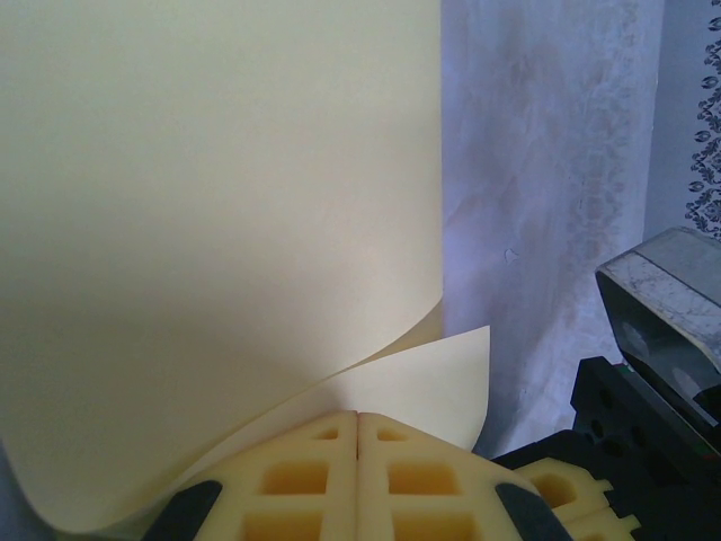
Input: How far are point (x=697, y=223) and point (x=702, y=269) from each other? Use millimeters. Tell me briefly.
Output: Straight-line distance, point (x=697, y=223) to point (x=702, y=269): 575 millimeters.
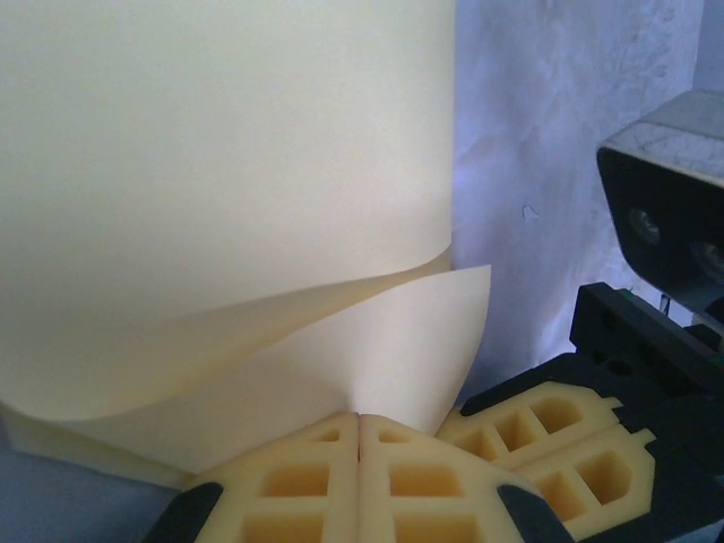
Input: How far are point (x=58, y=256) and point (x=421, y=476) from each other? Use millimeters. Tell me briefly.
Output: Straight-line distance, point (x=58, y=256) to point (x=421, y=476): 62 millimeters.
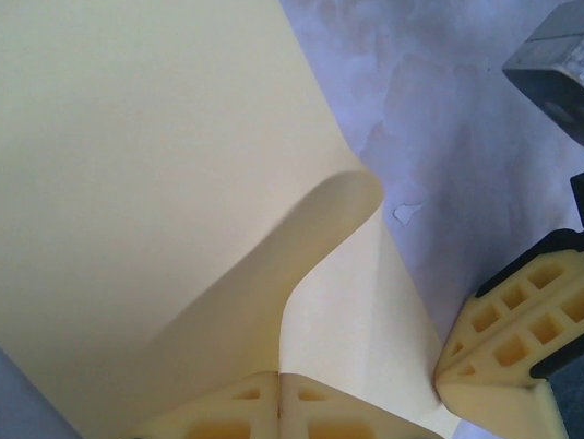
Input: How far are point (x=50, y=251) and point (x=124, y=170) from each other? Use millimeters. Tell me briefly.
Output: Straight-line distance, point (x=50, y=251) to point (x=124, y=170): 21 millimeters.
